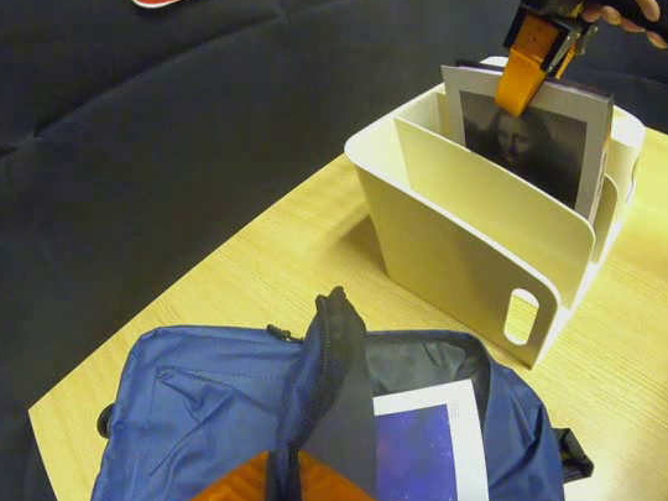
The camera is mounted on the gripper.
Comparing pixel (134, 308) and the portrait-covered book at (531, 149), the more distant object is pixel (134, 308).
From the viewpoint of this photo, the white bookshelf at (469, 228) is 29.8cm away.
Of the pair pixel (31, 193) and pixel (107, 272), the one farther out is pixel (107, 272).
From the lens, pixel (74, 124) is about 32.0cm away.
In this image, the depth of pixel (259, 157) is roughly 55.3cm.
